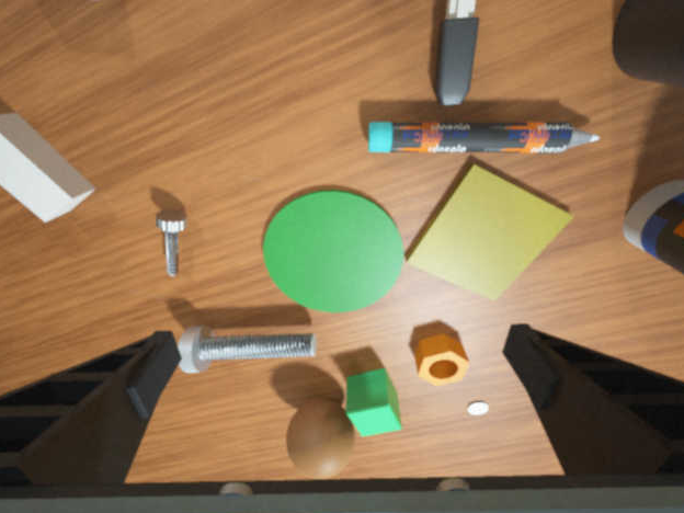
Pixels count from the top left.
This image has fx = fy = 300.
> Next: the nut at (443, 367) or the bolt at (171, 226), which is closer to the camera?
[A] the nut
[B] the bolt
B
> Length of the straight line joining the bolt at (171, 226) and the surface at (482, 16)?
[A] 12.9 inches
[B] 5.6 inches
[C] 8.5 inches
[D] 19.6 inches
C
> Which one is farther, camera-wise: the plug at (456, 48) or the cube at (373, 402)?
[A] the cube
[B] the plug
A
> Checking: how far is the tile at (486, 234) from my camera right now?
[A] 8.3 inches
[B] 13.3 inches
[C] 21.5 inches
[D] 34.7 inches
A
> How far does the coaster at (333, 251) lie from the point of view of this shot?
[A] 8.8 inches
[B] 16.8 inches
A
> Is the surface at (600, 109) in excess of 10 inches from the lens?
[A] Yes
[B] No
B
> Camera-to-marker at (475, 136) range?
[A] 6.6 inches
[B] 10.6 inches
A
